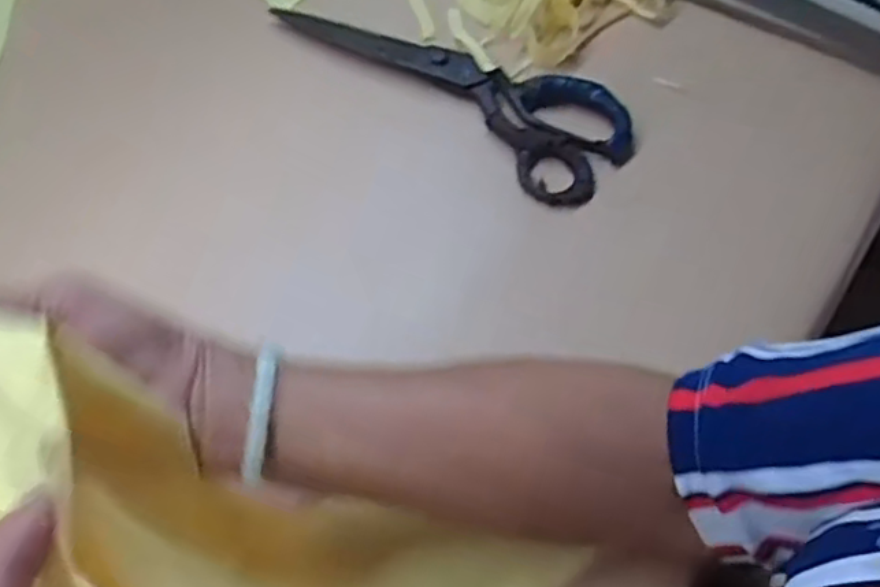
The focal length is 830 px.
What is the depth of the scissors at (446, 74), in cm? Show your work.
Edges: (289, 11), (576, 210)
Physical size across the line of sight ≈ 20.7 cm
Apparent size = √((576 − 289)² + (210 − 11)²) = 349 px
Depth = focal length × physical size ÷ apparent size = 830 × 20.7 ÷ 349 = 49.2 cm
